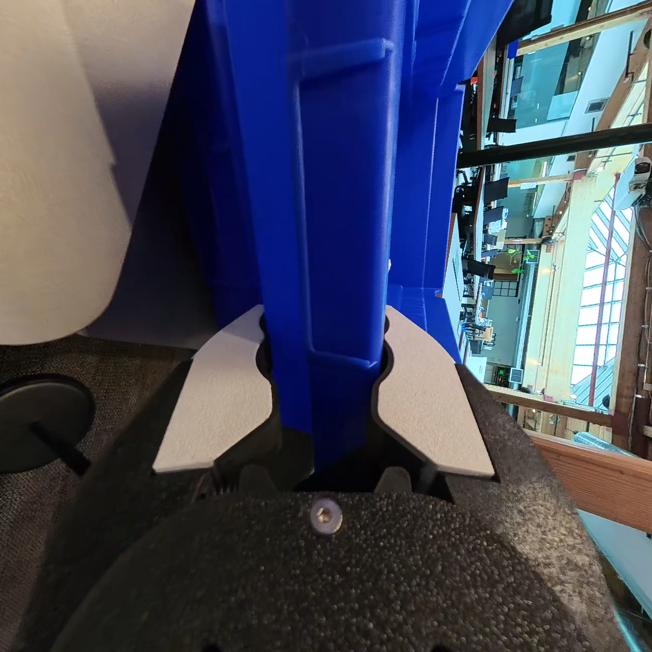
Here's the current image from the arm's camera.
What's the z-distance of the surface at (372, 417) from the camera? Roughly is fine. Approximately 7 centimeters.
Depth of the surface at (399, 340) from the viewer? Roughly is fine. Approximately 10 centimeters.
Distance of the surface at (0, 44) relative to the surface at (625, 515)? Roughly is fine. Approximately 136 centimeters.
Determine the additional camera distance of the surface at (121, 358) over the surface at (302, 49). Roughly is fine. Approximately 80 centimeters.
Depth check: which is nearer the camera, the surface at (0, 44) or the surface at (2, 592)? The surface at (0, 44).
